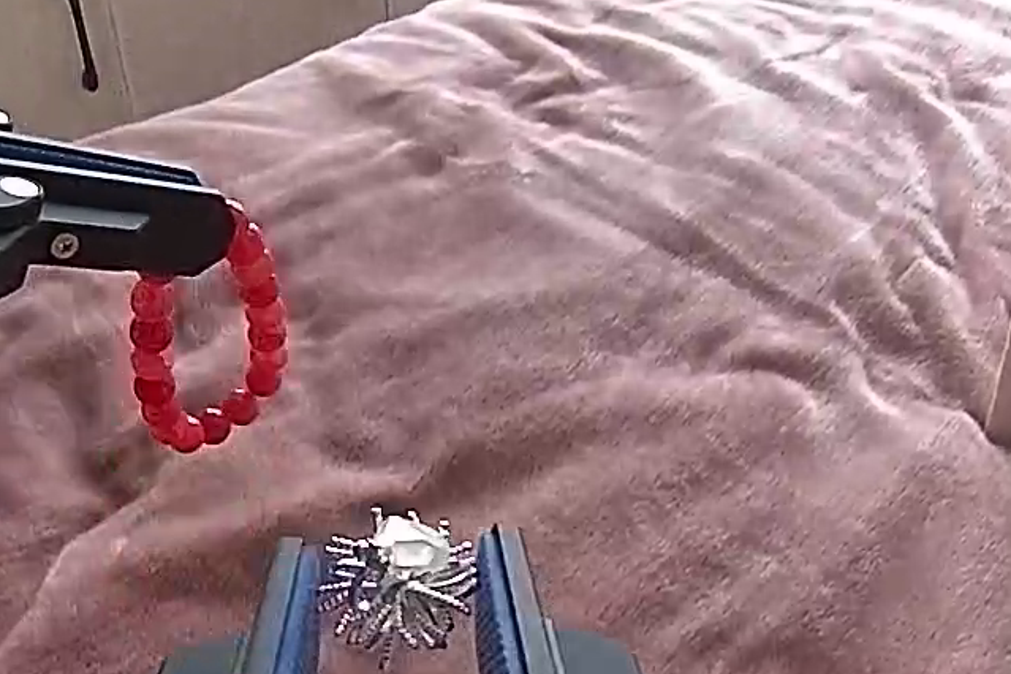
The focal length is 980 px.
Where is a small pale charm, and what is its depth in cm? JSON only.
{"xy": [397, 586], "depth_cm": 11.7}
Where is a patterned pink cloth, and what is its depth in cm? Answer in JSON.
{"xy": [652, 236], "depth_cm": 39.1}
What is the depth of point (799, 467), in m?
0.293
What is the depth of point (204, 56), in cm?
102.0
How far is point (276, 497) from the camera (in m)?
0.305
